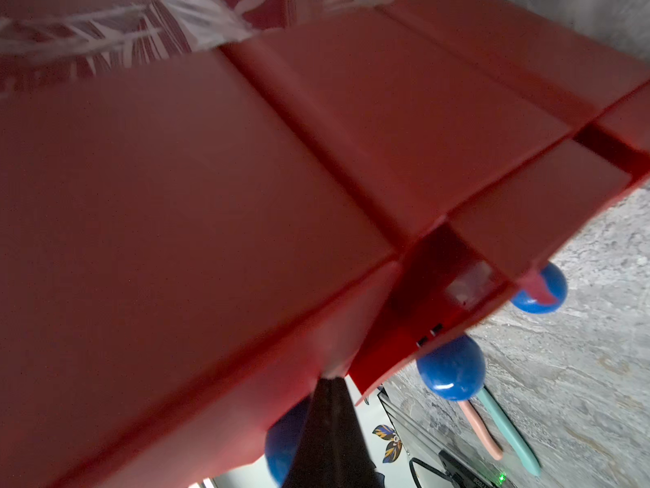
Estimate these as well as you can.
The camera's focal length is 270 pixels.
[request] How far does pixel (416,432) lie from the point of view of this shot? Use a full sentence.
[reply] From where the picture was taken, pixel (416,432) is about 0.55 meters away.
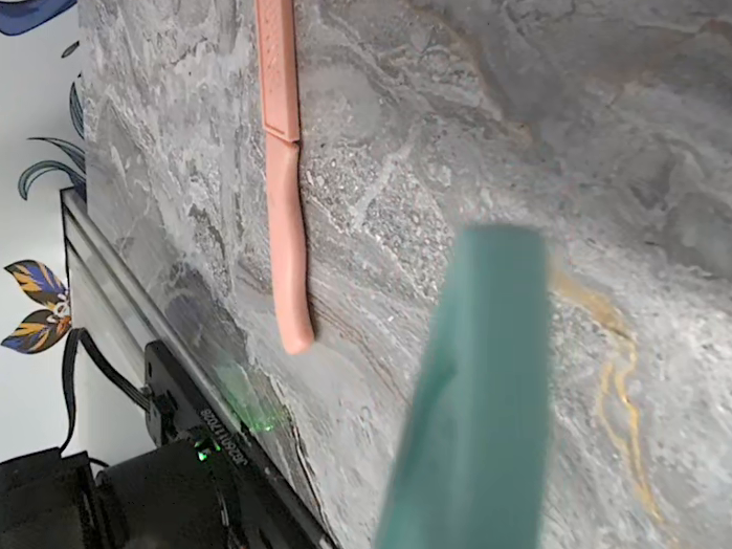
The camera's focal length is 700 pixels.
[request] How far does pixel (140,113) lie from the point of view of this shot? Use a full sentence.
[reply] From where the picture was taken, pixel (140,113) is about 0.41 meters away.
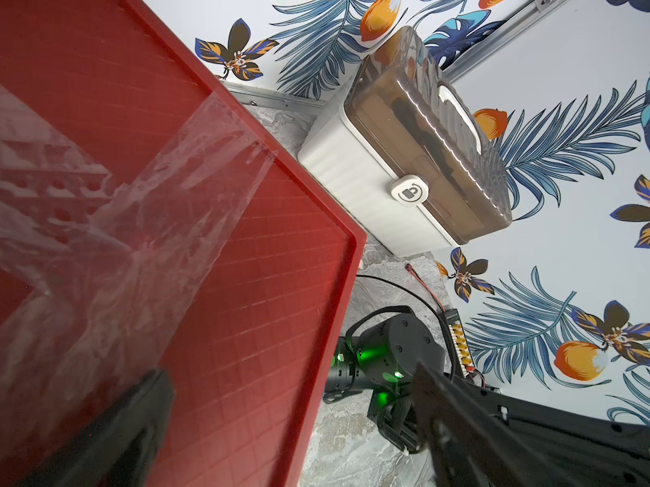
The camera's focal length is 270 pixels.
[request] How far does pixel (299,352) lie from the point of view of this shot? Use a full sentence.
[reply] From where the picture was taken, pixel (299,352) is about 0.14 meters away.
